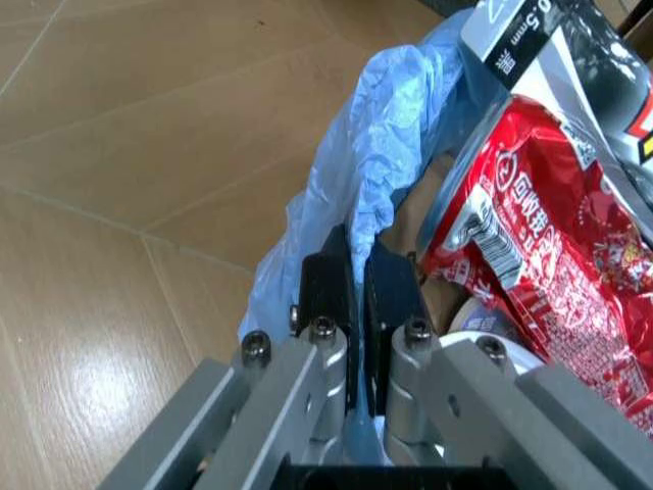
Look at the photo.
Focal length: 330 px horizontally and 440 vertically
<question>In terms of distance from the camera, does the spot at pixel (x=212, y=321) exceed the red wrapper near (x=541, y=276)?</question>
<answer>Yes</answer>
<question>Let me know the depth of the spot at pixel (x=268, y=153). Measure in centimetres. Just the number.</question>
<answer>48.1</answer>
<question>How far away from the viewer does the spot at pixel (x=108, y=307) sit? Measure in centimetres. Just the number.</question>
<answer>35.3</answer>
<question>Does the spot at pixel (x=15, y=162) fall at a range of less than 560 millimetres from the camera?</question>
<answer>Yes</answer>
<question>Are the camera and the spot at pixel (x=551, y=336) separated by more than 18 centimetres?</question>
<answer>No</answer>
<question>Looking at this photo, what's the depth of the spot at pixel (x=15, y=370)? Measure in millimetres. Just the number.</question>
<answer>312</answer>
